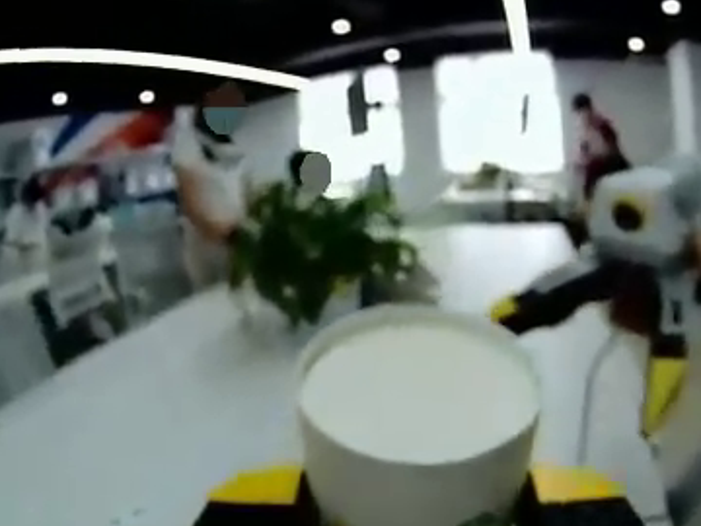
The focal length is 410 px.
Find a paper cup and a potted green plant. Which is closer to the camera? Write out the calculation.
Paper cup: at (415, 429), depth ≈ 7.8 cm
Potted green plant: at (304, 250), depth ≈ 73.7 cm
Depths: 7.8 < 73.7
Closer to the camera: paper cup
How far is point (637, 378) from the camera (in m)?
0.59
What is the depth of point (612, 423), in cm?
49.7
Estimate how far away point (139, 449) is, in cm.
51.0
